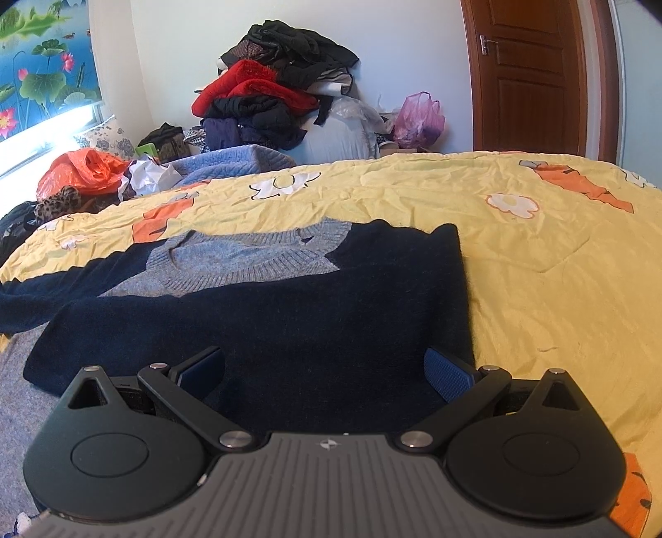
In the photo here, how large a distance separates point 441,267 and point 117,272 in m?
0.313

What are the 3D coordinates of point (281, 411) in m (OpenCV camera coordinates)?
(-0.021, 0.061, 0.130)

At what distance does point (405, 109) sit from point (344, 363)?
5.886 feet

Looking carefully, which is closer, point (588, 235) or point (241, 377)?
point (241, 377)

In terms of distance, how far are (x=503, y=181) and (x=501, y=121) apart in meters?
1.825

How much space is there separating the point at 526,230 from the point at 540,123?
205.4 cm

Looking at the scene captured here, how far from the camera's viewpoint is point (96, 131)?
1522 millimetres

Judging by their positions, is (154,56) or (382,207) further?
(154,56)

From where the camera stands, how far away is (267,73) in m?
1.314

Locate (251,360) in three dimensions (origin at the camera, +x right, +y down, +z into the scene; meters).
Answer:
(-0.039, 0.043, 0.152)

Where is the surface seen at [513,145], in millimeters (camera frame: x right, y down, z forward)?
(1253, -890, 1662)

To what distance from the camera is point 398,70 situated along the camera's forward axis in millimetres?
1642

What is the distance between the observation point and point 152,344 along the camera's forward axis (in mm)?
143

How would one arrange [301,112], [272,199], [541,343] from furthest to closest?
[301,112]
[272,199]
[541,343]

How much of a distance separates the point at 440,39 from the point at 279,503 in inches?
87.21

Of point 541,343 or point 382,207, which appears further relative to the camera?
point 382,207

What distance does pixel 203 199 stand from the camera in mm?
426

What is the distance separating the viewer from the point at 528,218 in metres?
0.241

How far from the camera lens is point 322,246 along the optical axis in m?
0.248

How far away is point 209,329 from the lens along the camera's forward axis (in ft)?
0.558

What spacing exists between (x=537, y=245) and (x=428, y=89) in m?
1.954

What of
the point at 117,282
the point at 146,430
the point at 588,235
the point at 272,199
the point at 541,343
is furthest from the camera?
the point at 272,199

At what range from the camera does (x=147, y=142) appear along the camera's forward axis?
78.67 inches
